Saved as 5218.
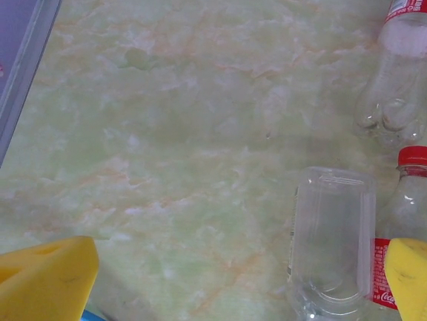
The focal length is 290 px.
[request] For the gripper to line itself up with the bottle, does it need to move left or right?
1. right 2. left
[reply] 1. right
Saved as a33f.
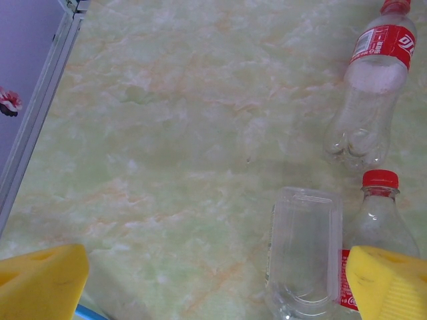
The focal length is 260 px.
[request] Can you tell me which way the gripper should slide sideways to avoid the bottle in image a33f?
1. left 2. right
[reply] 1. left
